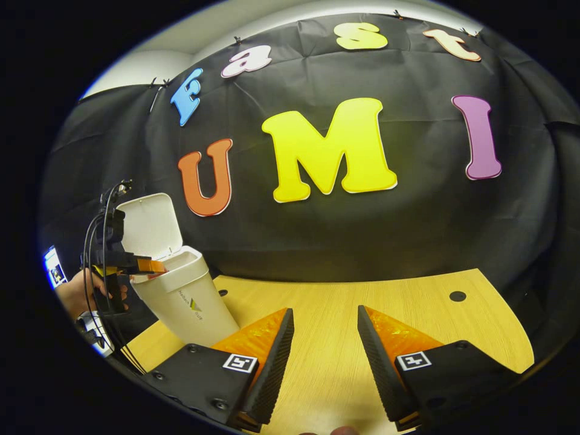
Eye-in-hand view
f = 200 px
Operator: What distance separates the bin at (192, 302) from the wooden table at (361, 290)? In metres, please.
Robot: 0.528 metres
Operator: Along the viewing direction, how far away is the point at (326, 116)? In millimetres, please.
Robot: 477 millimetres
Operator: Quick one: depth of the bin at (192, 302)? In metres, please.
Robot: 0.393 metres
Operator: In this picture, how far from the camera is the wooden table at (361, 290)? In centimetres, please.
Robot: 58.1 centimetres
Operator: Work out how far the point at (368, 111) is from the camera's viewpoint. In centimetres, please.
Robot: 42.5 centimetres
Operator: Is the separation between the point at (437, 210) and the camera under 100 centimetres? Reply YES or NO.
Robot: YES
